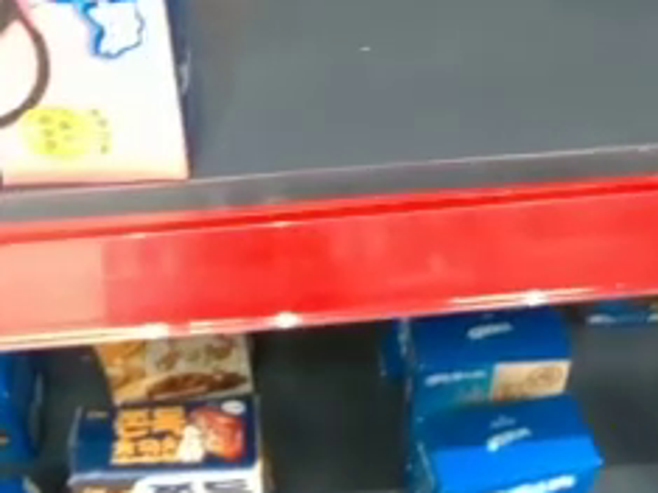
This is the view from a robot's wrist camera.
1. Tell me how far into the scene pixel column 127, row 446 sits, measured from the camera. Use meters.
0.488 m.
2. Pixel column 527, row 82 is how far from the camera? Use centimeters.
32.1 cm.
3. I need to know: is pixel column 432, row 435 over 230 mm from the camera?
Yep.
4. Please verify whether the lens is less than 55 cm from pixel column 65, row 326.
Yep.
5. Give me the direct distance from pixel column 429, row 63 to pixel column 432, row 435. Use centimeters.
28.7 cm.
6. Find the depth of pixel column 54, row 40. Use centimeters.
24.3 cm.
